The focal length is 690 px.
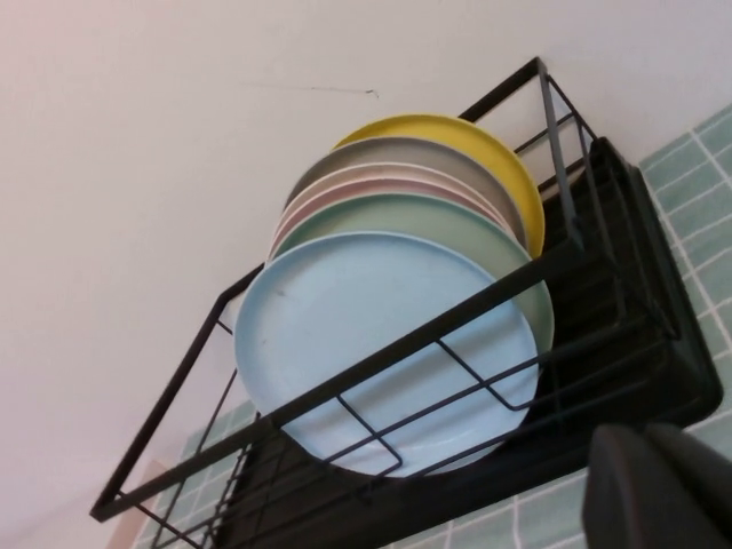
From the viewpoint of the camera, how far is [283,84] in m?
0.52

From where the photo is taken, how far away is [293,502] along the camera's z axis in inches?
18.91

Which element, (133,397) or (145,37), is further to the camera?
(133,397)

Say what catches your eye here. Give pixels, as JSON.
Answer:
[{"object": "pale-green tiled table", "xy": [549, 520]}]

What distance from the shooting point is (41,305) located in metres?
0.68

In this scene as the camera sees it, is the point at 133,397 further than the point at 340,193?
Yes

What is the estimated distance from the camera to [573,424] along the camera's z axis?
0.36 m

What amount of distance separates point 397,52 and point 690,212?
225 millimetres

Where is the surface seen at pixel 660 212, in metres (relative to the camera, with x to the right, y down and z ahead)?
(0.202, -0.047, 0.463)

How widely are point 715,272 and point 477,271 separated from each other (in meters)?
0.15

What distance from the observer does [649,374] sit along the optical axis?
33.7 centimetres

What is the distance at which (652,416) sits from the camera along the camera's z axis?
0.34m

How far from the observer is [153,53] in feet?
1.71

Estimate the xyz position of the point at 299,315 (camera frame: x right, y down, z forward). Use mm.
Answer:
(-33, 19, 395)

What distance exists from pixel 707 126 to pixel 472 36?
0.584ft

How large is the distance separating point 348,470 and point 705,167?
1.020 feet

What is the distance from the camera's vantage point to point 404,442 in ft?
1.35

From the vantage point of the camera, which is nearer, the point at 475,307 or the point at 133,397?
the point at 475,307
